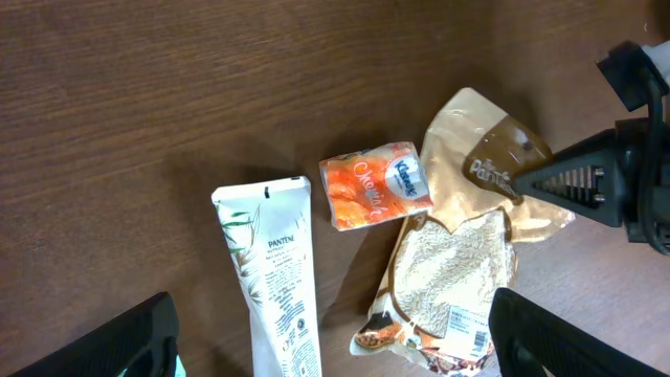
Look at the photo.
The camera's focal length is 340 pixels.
Query: right or left: where does the white Pantene tube have to go to get to the orange Kleenex pack?
Result: Right.
Query: From what you can see, is the orange Kleenex pack too wide to fit between fingers opened to 20 mm? Yes or no?
Result: Yes.
